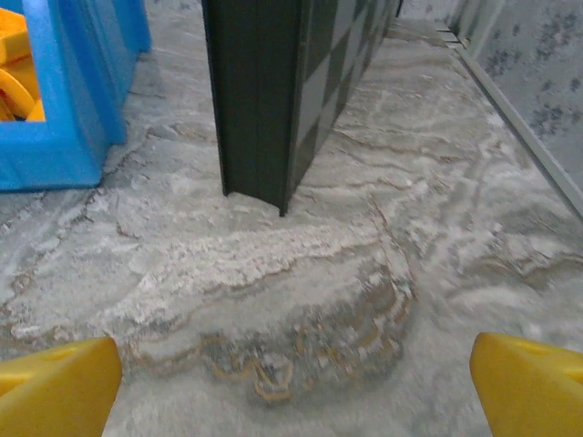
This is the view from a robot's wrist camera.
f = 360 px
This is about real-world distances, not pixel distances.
Straight-line distance, point (44, 374) to point (260, 350): 111 millimeters.
Seen from the camera, point (300, 355) lies at a depth of 171 millimeters.
Point (526, 137) is at a depth of 348 millimeters.
The camera sees point (44, 374) at a depth of 70 millimeters.
The 3D distance between point (328, 124) and point (526, 137) comes to 223 millimeters.
Point (328, 124) is farther from the camera than point (260, 350) by 89 millimeters.
